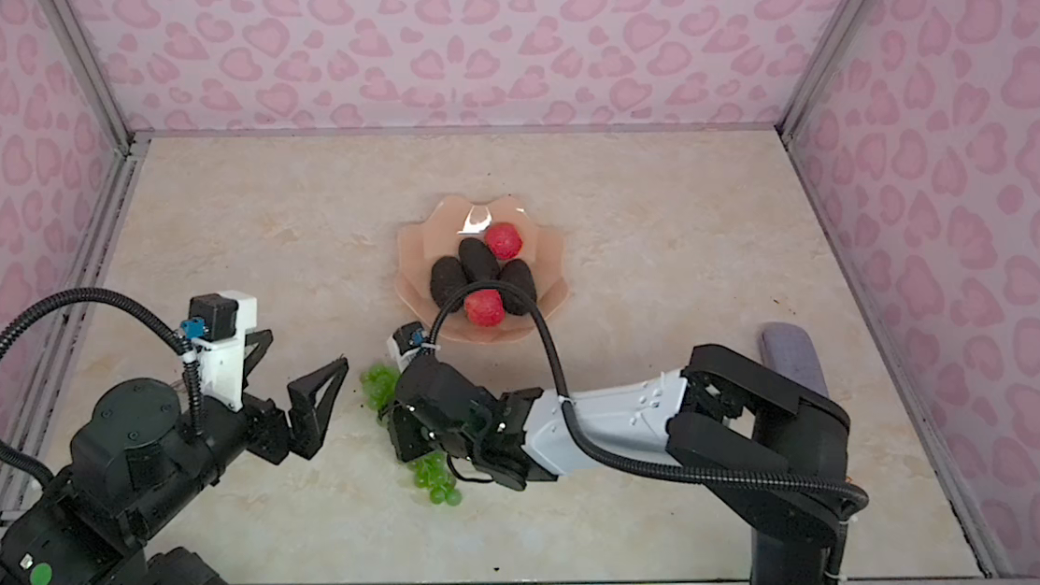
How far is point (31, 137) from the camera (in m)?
1.02
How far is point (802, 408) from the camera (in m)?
0.51
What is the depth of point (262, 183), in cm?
117.5
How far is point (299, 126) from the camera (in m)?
1.27
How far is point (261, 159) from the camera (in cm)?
120.7
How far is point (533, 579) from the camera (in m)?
0.79
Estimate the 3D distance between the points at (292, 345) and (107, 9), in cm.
58.9
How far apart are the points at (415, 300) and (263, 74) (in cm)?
47.3
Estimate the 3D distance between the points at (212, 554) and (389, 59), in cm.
74.6
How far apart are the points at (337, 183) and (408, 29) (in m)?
0.28
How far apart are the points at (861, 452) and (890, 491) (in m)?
0.05
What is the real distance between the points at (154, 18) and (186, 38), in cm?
5.5
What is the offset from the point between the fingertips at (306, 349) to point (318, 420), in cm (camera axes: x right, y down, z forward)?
2.0, 4.8, -6.0
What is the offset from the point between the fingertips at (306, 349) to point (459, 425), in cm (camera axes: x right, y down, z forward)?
14.7, 8.1, 2.6
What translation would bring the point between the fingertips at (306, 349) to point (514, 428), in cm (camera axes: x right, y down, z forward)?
19.8, 7.5, -0.2
